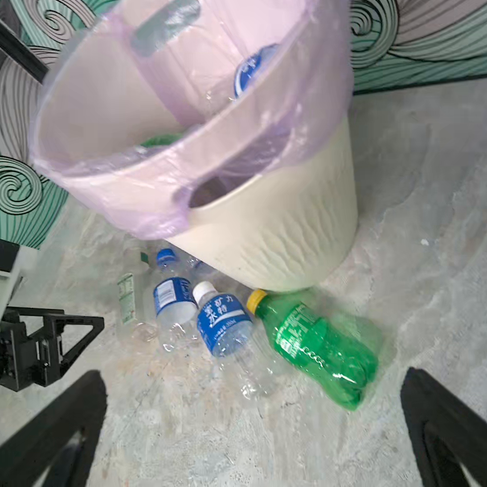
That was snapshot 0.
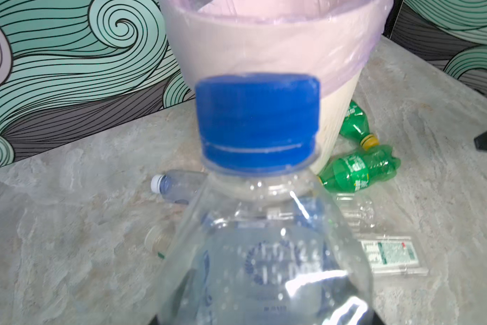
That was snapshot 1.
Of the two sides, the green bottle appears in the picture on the right.
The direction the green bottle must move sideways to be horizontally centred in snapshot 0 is left.
